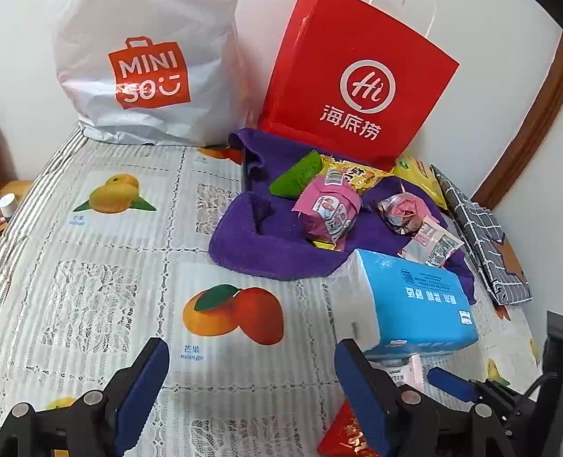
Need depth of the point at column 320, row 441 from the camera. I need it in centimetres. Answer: 15.4 cm
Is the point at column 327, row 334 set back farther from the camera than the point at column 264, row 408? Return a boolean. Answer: true
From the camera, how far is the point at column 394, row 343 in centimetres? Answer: 17.9 cm
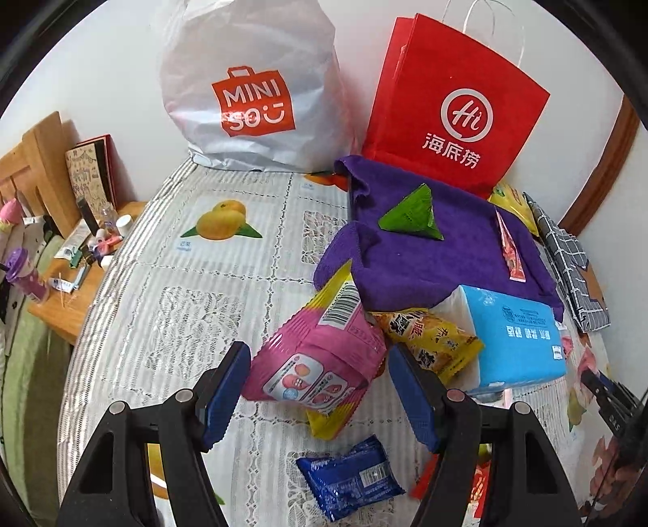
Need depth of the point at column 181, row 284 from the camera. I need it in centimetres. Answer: 20.1 cm
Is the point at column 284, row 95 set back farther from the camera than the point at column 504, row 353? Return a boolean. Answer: true
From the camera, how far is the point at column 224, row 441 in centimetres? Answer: 13.7 cm
